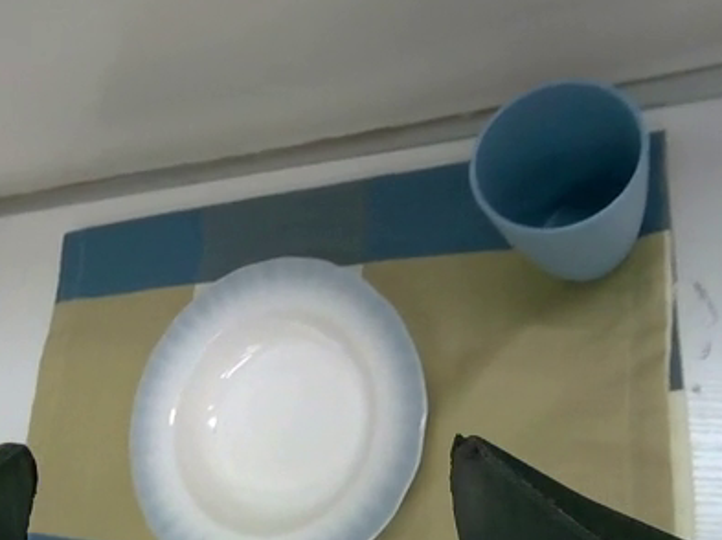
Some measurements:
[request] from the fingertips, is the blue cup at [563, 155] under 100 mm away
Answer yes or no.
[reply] No.
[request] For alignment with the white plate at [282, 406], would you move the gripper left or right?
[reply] right
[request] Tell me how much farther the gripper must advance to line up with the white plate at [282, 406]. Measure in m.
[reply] 0.201
